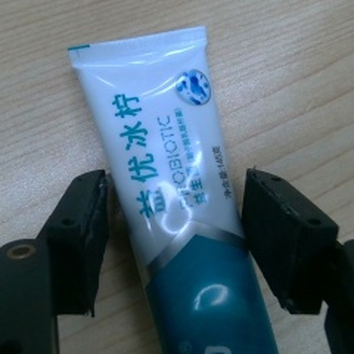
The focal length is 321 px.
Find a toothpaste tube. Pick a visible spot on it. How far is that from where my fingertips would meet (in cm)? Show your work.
Where the fingertips would meet: at (169, 198), depth ≈ 11.4 cm
Toothpaste tube: at (176, 194), depth ≈ 9.4 cm
Forward = object depth − fingertip depth = 9.4 − 11.4 = -2.0 cm
Right of the fingertips ≈ 0.0 cm
Down from the fingertips ≈ -0.3 cm
Distance = √(forward² + right² + down²) = √((-2.0)² + 0.0² + (-0.3)²) = 2.0 cm
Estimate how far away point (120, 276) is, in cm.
10.9
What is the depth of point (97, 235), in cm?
8.1
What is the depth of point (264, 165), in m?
0.112
